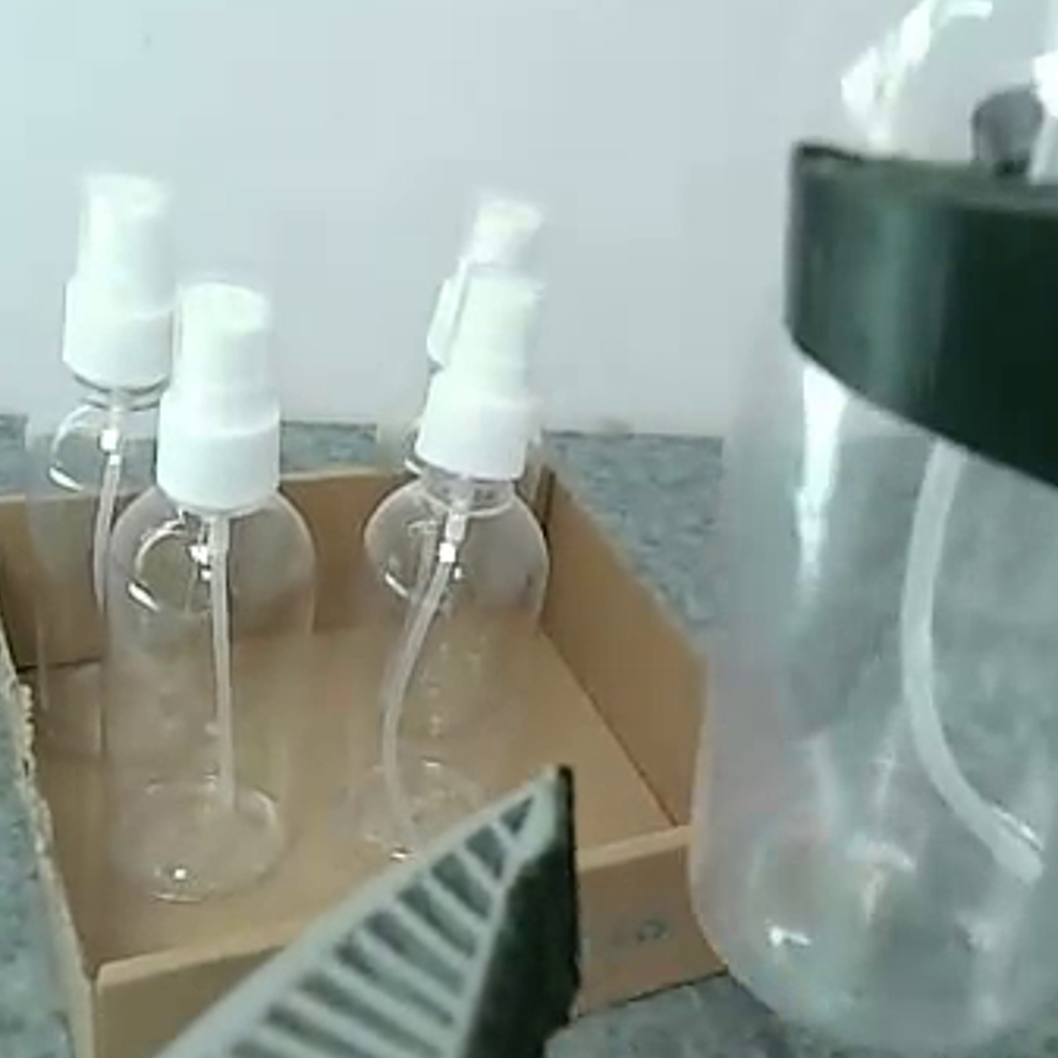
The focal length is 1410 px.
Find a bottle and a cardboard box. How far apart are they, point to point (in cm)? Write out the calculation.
Bottle: at (208, 560), depth ~ 28.8 cm
Cardboard box: at (613, 673), depth ~ 40.9 cm
Difference in the image plane ~ 7.9 cm
Depth difference = 40.9 - 28.8 = 12.1 cm
Distance = sqrt(difference in the image plane**2 + depth difference**2) = sqrt(7.9**2 + 12.1**2) = 14.5 cm
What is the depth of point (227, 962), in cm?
25.4
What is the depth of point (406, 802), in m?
0.37
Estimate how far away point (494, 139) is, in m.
0.49
